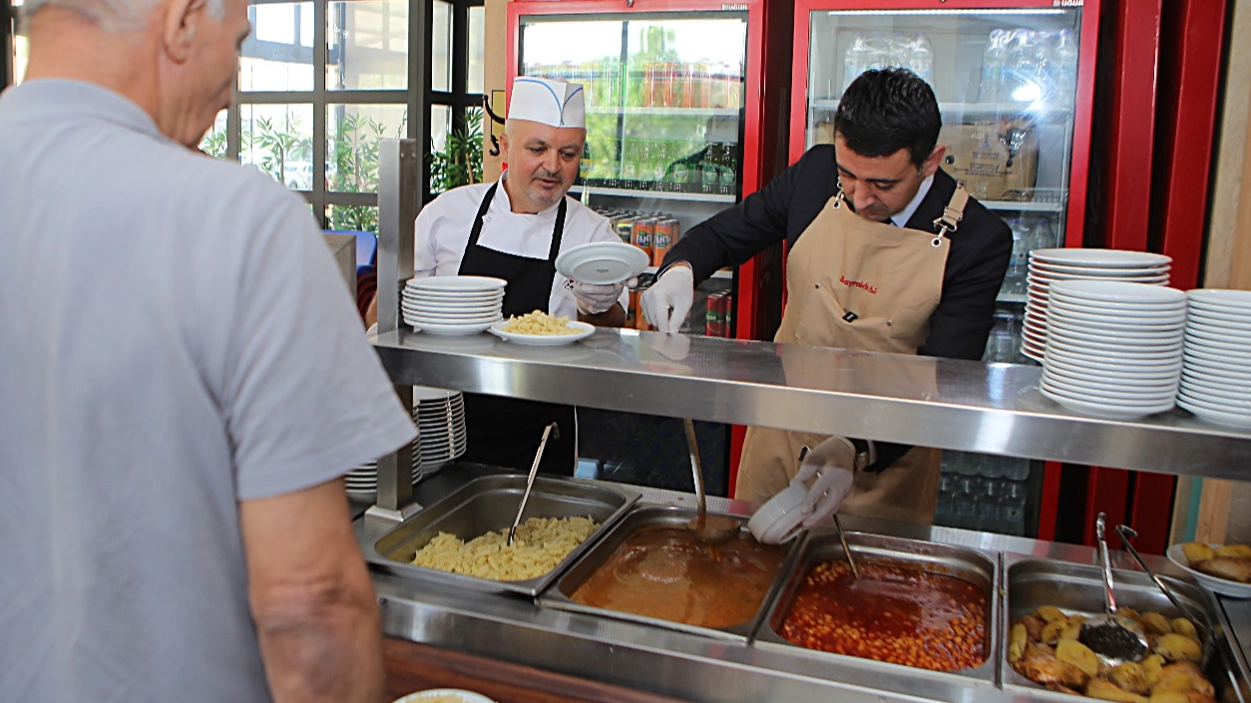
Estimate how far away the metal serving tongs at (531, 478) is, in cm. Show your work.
Endpoints: (555, 421), (506, 543)
Real size ≈ 28.2 cm
Size in pixels = sqrt((555 - 506)^2 + (543 - 421)^2) = 131 px
Focal length ≈ 1040 px
Depth = focal length * real size / size in pixels = 1040 * 28.2 / 131 = 223.9 cm
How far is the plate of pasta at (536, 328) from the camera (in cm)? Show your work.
Endpoints: (491, 326), (594, 332)
Real size ≈ 20.6 cm
Size in pixels = sqrt((594 - 491)^2 + (332 - 326)^2) = 103 px
Depth = focal length * real size / size in pixels = 1040 * 20.6 / 103 = 208.0 cm
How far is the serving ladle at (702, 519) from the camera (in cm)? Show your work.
Endpoints: (684, 419), (735, 537)
Real size ≈ 27.2 cm
Size in pixels = sqrt((735 - 684)^2 + (537 - 419)^2) = 129 px
Depth = focal length * real size / size in pixels = 1040 * 27.2 / 129 = 219.3 cm
